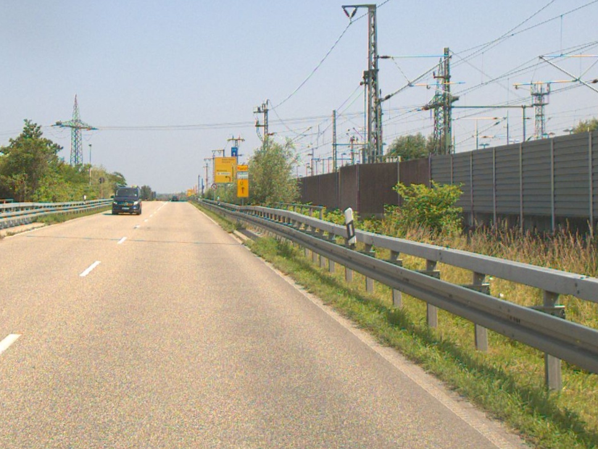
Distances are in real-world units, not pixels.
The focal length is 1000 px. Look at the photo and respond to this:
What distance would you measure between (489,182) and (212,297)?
1987cm

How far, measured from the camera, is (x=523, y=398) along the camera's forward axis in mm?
7497

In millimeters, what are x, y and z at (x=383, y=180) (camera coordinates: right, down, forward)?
(3855, -1914, 46356)

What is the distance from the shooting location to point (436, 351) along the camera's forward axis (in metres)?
9.53

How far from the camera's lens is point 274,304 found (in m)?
14.4

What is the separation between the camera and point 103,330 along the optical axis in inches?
442

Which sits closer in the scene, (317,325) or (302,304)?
(317,325)

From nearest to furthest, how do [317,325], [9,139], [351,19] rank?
[317,325], [351,19], [9,139]

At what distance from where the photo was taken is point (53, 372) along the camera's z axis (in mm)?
8558

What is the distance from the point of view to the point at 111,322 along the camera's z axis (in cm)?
1212

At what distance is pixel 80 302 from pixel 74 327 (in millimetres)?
2557

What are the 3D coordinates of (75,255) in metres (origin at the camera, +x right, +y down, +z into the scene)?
(-5.54, 0.75, 24.40)

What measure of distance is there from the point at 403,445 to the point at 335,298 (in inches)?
324

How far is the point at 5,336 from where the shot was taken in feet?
34.8

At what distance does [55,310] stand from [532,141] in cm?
1934

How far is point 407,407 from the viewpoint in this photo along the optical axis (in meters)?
7.48

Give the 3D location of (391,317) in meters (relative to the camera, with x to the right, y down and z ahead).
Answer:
(1.09, 1.05, 12.06)

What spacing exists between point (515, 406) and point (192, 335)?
4.70 m

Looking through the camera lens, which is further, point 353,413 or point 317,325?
point 317,325

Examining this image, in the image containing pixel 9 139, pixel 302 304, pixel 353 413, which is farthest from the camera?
pixel 9 139

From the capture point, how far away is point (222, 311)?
13552 mm

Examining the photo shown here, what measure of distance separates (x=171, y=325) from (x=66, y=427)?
5.33m
